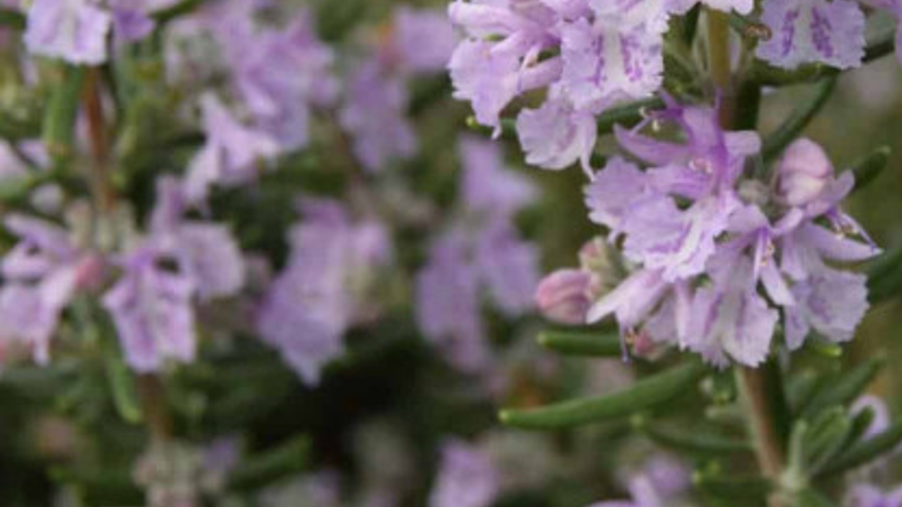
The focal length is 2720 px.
Q1. For a two-finger grasp, how wide is the narrow green leaf at column 611, row 401? Tell me briefly.
A1. Roughly 0.2 centimetres.

Q2. How wide is the lavender-colored blossom at column 724, row 244 from the gripper's point of view? Answer in a sentence.
A2. That'd be about 2.5 centimetres.

Q3. If I drew a straight line from the narrow green leaf at column 611, row 401 to the lavender-colored blossom at column 724, row 244, how long would it be? Answer in a sentence.
A3. It's about 2.8 centimetres.

